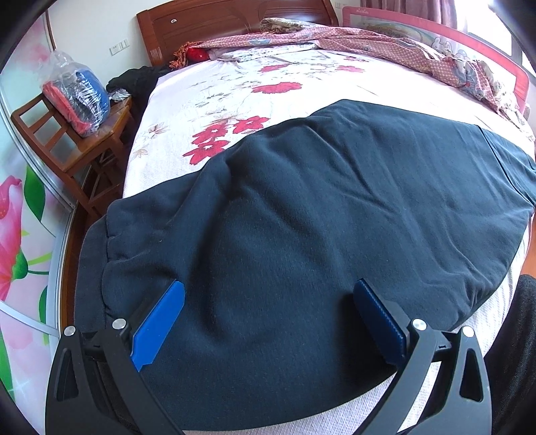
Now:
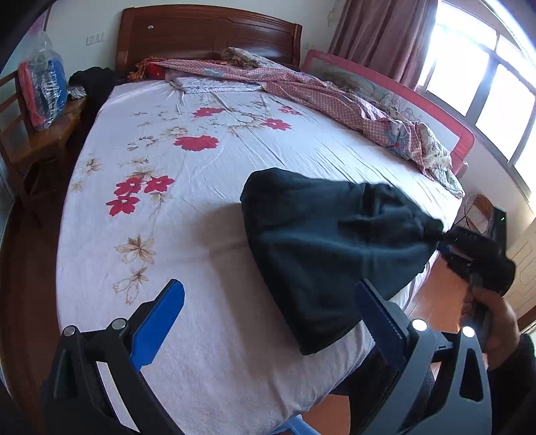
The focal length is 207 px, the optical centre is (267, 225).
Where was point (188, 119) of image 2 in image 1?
[256, 75]
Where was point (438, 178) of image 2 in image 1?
[511, 119]
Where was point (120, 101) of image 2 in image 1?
[170, 83]
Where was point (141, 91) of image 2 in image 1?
[190, 71]
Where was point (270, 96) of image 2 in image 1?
[328, 51]
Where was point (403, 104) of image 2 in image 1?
[454, 46]
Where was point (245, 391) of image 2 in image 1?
hidden
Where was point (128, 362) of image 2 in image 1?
on the gripper
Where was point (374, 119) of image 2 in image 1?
[438, 60]
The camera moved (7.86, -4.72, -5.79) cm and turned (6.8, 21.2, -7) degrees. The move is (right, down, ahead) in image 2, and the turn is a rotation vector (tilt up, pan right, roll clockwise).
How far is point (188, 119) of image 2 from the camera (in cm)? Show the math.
Same point in image 1: (256, 75)
Lens distortion: too large to triangulate
Estimated depth ≈ 50.5 cm
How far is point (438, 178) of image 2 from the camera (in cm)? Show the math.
Same point in image 1: (511, 119)
Lens distortion: too large to triangulate
Estimated depth ≈ 72.7 cm
